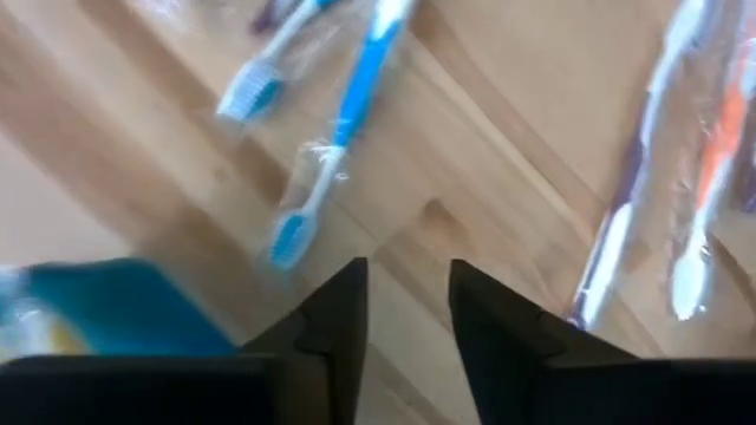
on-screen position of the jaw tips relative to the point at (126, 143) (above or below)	below
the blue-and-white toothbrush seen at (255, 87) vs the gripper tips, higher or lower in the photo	higher
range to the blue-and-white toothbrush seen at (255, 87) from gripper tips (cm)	12.4
